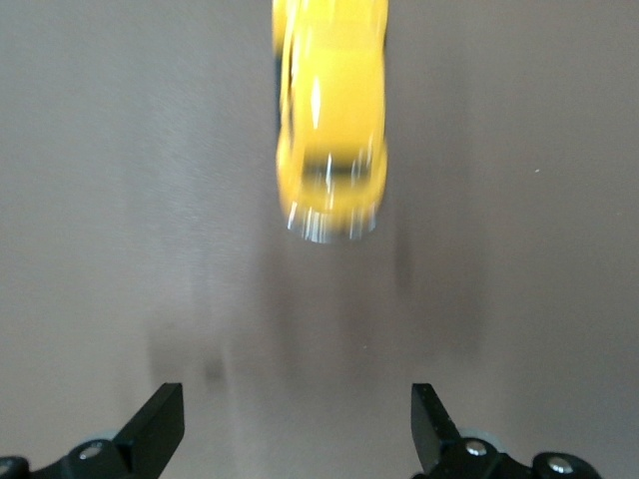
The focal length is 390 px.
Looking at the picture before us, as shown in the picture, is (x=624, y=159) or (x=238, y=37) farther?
(x=624, y=159)

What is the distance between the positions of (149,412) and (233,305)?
0.202 ft

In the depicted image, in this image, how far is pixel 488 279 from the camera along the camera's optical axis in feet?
0.62

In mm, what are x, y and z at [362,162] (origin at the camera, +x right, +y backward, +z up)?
(14, -139, 29)

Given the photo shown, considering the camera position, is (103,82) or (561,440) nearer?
(103,82)

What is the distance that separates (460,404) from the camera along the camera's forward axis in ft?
0.64

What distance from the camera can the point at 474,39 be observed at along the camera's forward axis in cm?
18.1

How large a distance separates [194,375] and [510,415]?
0.16 m

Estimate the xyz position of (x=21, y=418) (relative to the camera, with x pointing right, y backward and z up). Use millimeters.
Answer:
(-136, -174, -79)

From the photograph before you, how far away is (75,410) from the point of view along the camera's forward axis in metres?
0.18

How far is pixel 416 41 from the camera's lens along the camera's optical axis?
0.18 meters

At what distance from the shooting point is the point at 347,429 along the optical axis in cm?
18.9

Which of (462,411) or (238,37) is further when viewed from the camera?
(462,411)

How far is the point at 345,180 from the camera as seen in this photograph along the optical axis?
141 mm

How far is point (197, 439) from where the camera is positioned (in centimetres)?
18.2

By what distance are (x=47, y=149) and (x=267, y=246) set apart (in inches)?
4.09

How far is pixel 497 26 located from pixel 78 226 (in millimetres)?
214

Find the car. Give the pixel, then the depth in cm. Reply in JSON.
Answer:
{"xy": [329, 120], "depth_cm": 13.3}
